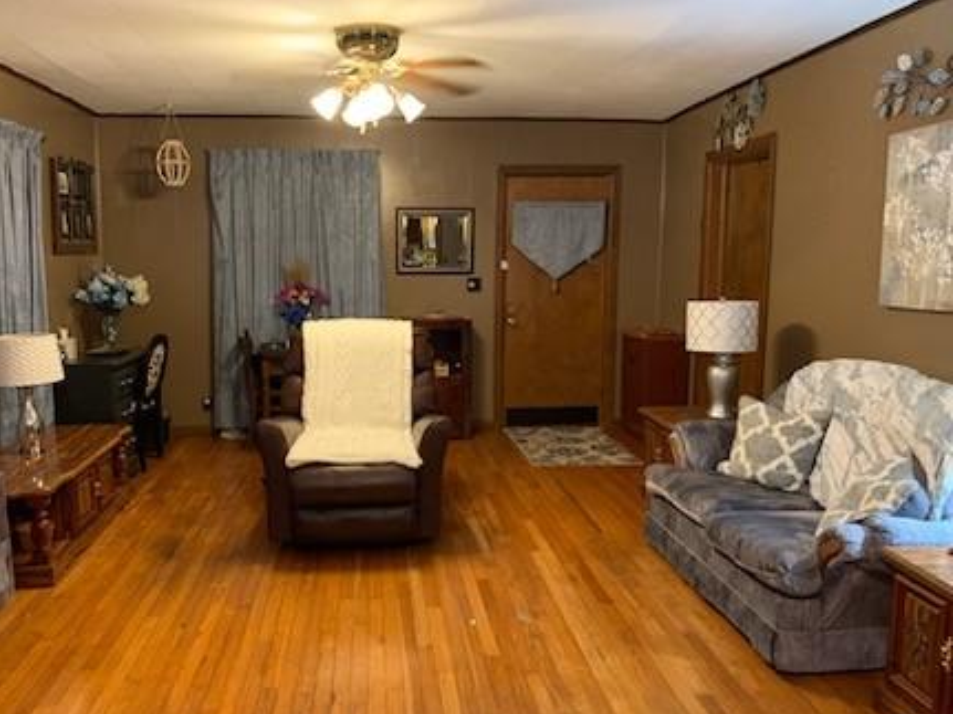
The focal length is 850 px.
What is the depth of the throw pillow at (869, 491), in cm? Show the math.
Edges: (821, 517), (922, 488)
Real size ≈ 35.8 cm
Apparent size = sqrt((922 - 821)^2 + (517 - 488)^2) = 105 px
Distance = focal length * real size / apparent size = 850 * 35.8 / 105 = 289.8 cm
